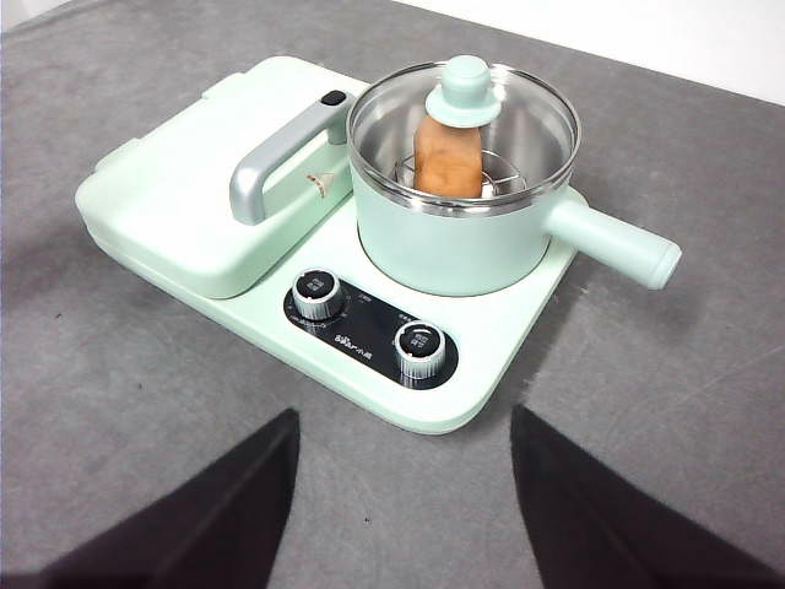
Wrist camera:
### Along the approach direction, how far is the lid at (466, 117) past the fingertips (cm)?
That'd be 26.5 cm.

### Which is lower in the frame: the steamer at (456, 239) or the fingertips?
In the frame, the fingertips appear lower than the steamer at (456, 239).

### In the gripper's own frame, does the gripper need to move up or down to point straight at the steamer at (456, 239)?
You'd move down.

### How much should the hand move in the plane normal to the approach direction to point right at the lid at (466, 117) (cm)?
Move 4.1 cm to the right and 4.9 cm up.

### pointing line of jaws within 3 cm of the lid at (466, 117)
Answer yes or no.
no

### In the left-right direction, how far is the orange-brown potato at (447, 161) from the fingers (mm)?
From here, 30 mm to the right.

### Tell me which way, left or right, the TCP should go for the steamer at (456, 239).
Hmm, right.

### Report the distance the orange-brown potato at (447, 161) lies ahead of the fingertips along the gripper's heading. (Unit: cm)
27.2 cm forward.

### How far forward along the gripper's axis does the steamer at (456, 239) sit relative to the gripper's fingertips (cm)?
23.6 cm in the pointing direction.

